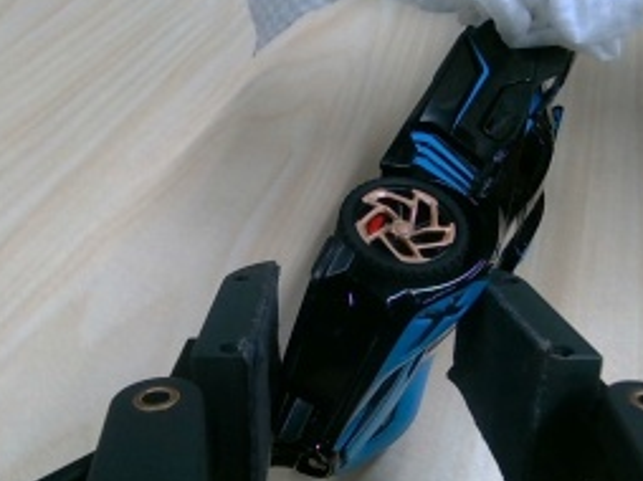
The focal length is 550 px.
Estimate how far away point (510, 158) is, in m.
0.099
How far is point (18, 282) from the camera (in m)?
0.151
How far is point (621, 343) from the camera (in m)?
0.162
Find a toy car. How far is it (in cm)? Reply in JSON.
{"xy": [439, 221], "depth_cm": 9.0}
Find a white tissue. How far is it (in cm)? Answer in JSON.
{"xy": [550, 6], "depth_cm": 10.7}
